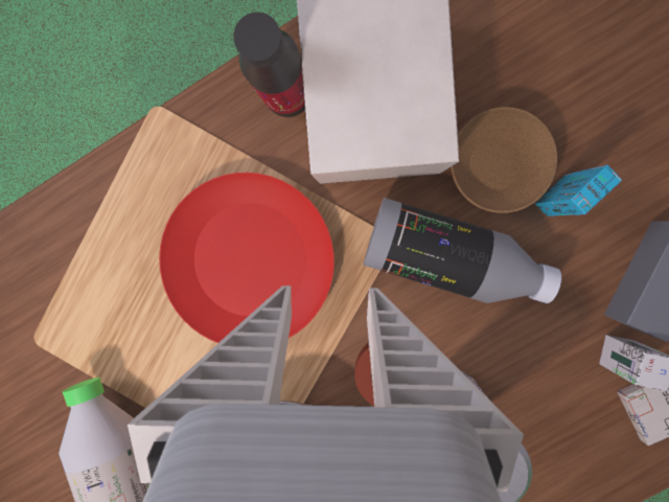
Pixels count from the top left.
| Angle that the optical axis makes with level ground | 85 deg |
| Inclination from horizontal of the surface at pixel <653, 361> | 1 deg |
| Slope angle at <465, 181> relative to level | 46 deg |
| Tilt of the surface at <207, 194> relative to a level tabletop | 33 deg |
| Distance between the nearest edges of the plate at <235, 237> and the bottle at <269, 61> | 5.5 centimeters |
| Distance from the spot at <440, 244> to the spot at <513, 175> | 10.8 centimeters |
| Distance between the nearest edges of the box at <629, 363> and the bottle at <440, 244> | 7.3 centimeters |
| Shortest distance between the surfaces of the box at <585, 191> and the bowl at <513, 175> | 0.6 centimeters |
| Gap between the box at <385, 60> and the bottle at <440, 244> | 1.9 centimeters |
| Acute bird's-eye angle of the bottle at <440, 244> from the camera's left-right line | 17 deg |
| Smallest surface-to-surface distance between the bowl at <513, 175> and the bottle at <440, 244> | 1.5 centimeters |
